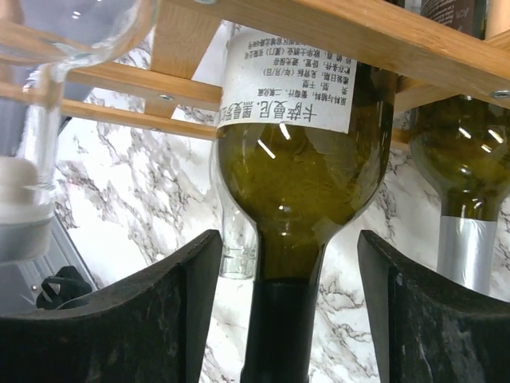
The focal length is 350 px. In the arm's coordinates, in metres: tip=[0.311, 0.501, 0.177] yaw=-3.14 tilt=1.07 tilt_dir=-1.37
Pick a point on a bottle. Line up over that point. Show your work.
Bottle: pixel (480, 144)
Where the gripper would land: (291, 237)
Error right in the image ≈ 0.083 m
Error up in the image ≈ 0.047 m
Image right, in the arm's axes = (cos(yaw), sin(yaw)) = (cos(-3.14), sin(-3.14)) = (-1.000, -0.002)
Image up, in the arm's axes = (-sin(yaw), cos(yaw)) = (0.002, -1.000)
Move = error right · image right + error up · image up = 0.083 · (-1.000, -0.002) + 0.047 · (0.002, -1.000) = (-0.083, -0.047) m
Target = tip + move = (0.311, 0.501) + (-0.083, -0.047) = (0.228, 0.454) m
Length of the move = √((-0.083)² + (-0.047)²) = 0.095 m
Already lined up (within 0.02 m)? 0.095 ≥ 0.02, so no
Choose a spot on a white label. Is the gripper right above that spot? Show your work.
White label: pixel (288, 84)
Where the gripper would land: (291, 237)
Error right in the image ≈ 0.015 m
Error up in the image ≈ 0.051 m
Image right, in the arm's axes = (cos(yaw), sin(yaw)) = (cos(-3.14), sin(-3.14)) = (-1.000, -0.002)
Image up, in the arm's axes = (-sin(yaw), cos(yaw)) = (0.002, -1.000)
Move = error right · image right + error up · image up = 0.015 · (-1.000, -0.002) + 0.051 · (0.002, -1.000) = (-0.015, -0.051) m
Target = tip + move = (0.311, 0.501) + (-0.015, -0.051) = (0.296, 0.450) m
Length of the move = √((-0.015)² + (-0.051)²) = 0.053 m
Lined up (within 0.02 m)? 0.053 ≥ 0.02, so no
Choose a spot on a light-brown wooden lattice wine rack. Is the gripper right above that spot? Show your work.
Light-brown wooden lattice wine rack: pixel (449, 64)
Where the gripper would land: (291, 237)
Error right in the image ≈ 0.066 m
Error up in the image ≈ 0.051 m
Image right, in the arm's axes = (cos(yaw), sin(yaw)) = (cos(-3.14), sin(-3.14)) = (-1.000, -0.002)
Image up, in the arm's axes = (-sin(yaw), cos(yaw)) = (0.002, -1.000)
Move = error right · image right + error up · image up = 0.066 · (-1.000, -0.002) + 0.051 · (0.002, -1.000) = (-0.066, -0.051) m
Target = tip + move = (0.311, 0.501) + (-0.066, -0.051) = (0.245, 0.450) m
Length of the move = √((-0.066)² + (-0.051)²) = 0.083 m
Lined up (within 0.02 m)? 0.083 ≥ 0.02, so no
